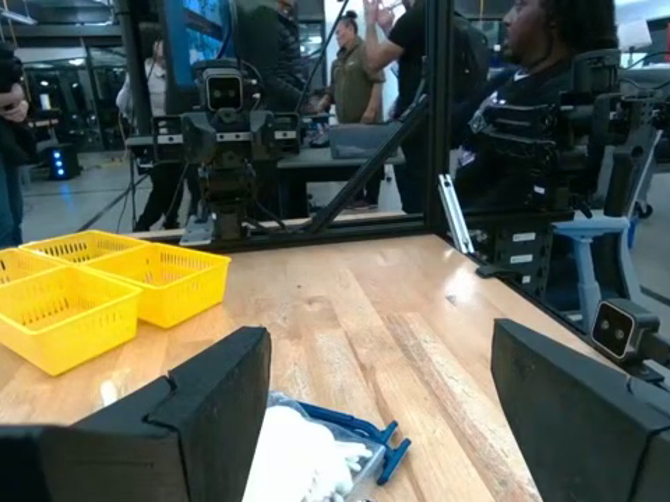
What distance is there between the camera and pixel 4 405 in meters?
0.382

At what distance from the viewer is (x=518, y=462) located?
0.299 meters

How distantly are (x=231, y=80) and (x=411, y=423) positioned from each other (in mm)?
460

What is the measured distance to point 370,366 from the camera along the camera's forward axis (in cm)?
41.6

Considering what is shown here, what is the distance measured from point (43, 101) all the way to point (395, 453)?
5657 millimetres

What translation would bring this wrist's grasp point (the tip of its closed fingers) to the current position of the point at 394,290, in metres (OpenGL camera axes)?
(0.065, -0.030, -0.465)

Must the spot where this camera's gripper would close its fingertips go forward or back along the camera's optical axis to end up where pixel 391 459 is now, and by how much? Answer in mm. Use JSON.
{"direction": "forward", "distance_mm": 191}

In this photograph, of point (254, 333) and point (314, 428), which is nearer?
point (254, 333)

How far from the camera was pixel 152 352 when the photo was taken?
1.500 feet

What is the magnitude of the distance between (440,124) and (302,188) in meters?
0.605

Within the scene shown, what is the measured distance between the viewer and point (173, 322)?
0.501m

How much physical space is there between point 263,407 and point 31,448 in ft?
0.212

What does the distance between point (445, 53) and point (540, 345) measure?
0.710 meters

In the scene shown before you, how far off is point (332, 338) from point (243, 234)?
0.343m

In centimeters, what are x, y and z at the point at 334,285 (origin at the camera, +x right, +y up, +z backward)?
(-0.1, -4.5, -59.7)

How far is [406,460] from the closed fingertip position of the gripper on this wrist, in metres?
0.234

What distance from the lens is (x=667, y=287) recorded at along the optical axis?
224.7cm

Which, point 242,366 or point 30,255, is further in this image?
point 30,255

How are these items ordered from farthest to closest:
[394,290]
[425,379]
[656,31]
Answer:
[656,31], [394,290], [425,379]

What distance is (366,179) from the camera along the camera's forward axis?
748 millimetres

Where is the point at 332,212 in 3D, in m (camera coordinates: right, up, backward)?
(-0.003, 0.064, -0.757)

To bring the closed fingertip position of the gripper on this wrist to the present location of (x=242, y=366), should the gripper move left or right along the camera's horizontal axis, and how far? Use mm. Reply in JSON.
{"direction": "left", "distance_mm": 27}

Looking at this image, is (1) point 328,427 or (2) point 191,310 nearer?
(1) point 328,427

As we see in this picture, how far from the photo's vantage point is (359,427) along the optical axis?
317 mm

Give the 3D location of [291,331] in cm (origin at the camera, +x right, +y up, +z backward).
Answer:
(-4.7, -8.6, -48.7)

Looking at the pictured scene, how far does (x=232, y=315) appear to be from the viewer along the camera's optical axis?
525 millimetres

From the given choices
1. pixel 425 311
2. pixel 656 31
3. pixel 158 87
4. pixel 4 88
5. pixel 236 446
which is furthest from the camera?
pixel 656 31
